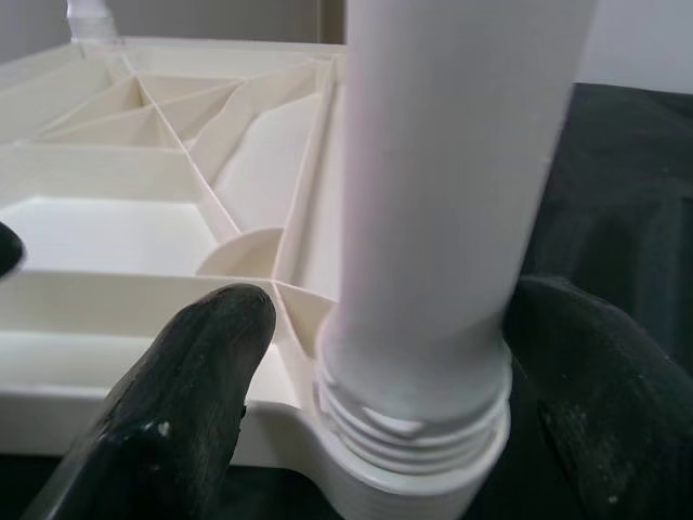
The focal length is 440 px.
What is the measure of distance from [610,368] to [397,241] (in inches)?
1.47

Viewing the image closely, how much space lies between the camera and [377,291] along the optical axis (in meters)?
0.078

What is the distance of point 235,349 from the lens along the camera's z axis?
76mm

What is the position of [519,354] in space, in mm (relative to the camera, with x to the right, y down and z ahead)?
(34, 20, 85)

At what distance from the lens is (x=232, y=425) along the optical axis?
0.234 ft

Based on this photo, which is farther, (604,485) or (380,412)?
(380,412)

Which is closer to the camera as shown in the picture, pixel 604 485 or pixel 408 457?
pixel 604 485

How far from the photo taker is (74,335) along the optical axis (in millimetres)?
156

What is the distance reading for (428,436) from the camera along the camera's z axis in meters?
0.086

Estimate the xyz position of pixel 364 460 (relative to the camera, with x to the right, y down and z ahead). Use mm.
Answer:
(4, 43, 89)

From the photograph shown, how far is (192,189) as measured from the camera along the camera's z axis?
0.843ft

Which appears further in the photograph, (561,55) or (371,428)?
(371,428)

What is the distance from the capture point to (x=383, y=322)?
0.265 feet

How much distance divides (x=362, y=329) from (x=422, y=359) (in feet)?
0.042

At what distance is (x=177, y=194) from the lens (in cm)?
25.7

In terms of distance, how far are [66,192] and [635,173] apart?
40.2 cm

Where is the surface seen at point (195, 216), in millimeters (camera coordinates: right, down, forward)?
(-87, -23, 245)

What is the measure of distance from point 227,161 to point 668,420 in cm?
29.3

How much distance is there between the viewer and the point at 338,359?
3.63 inches

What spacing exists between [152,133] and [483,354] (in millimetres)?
306
